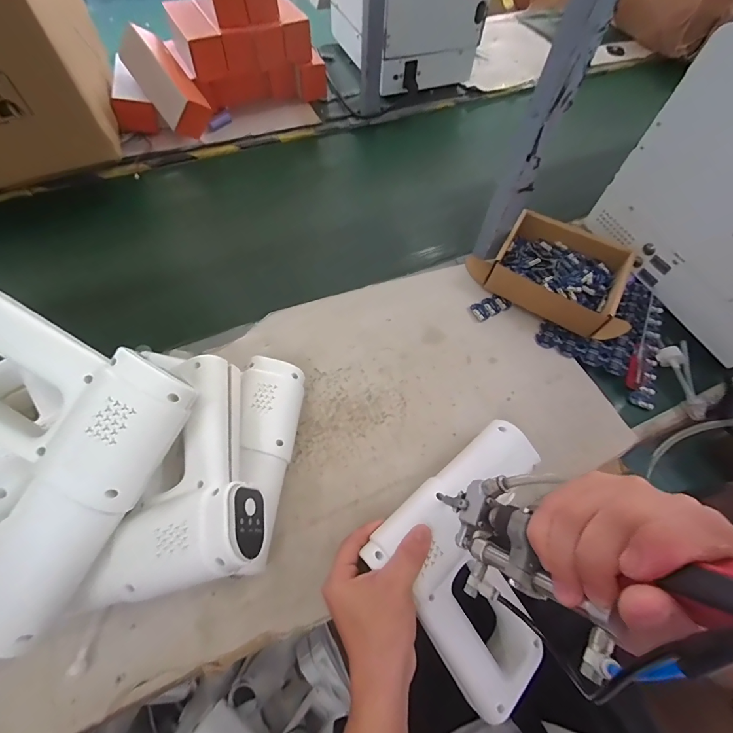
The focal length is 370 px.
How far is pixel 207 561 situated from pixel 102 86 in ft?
2.611

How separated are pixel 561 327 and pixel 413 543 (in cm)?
36.9

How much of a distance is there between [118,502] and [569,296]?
0.552 metres

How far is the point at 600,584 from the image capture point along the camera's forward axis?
0.183 meters

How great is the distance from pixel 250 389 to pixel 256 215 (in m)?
0.567

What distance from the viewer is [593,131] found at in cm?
124.1

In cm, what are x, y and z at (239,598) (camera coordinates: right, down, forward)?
(-12.4, 22.6, 36.4)

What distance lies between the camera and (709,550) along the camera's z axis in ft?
0.495

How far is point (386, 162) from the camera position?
765mm

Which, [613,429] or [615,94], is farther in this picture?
[615,94]

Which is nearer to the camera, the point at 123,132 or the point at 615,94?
the point at 123,132

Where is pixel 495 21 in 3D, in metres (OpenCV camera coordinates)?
(0.338, -0.901, 0.977)

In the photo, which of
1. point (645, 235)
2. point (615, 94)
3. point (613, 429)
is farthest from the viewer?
point (615, 94)

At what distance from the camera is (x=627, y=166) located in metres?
0.523

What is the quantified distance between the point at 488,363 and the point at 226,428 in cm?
33.9

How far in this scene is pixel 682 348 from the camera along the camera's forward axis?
1.660 ft

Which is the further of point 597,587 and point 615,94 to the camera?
point 615,94

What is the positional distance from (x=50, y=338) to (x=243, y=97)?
0.712 metres

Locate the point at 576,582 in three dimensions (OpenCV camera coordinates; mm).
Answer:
(108, 111, 192)

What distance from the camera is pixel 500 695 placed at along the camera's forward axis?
328mm

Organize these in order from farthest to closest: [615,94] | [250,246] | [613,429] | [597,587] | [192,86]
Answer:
[615,94] > [250,246] > [192,86] > [613,429] > [597,587]

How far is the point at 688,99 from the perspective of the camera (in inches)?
17.17

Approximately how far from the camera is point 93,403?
27.2cm
